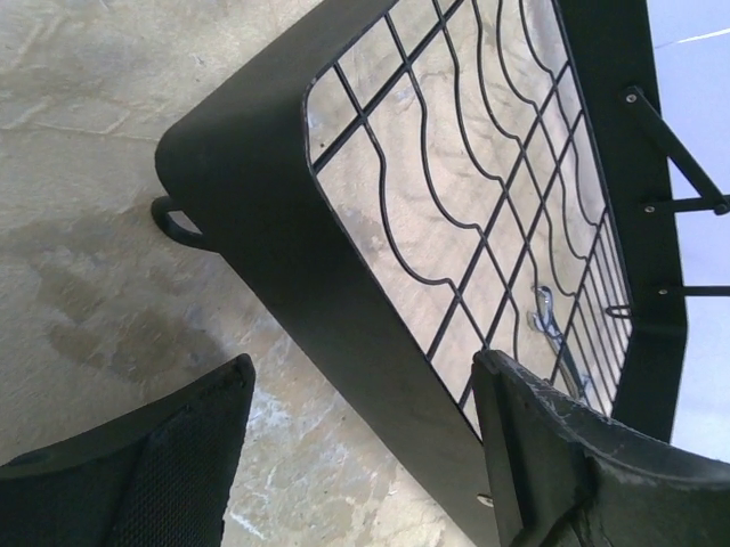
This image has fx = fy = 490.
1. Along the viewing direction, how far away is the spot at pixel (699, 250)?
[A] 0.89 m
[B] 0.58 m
[B] 0.58 m
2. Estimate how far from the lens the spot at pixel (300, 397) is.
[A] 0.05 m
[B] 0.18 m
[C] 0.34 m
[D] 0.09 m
[B] 0.18 m
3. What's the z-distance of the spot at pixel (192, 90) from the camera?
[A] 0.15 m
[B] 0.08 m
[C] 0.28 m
[A] 0.15 m
